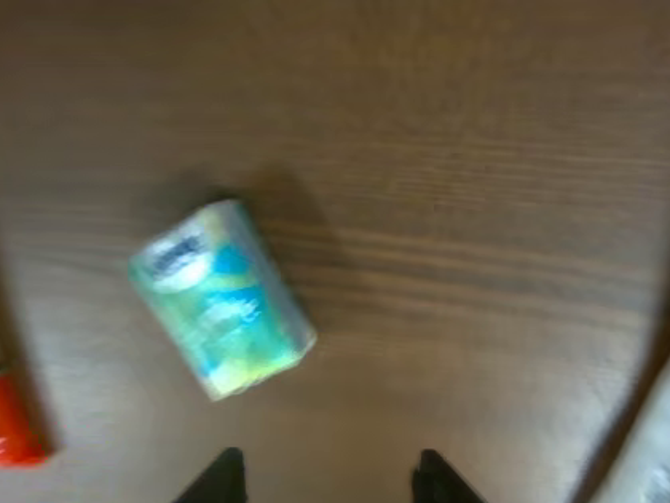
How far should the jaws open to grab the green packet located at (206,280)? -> 2.1 inches
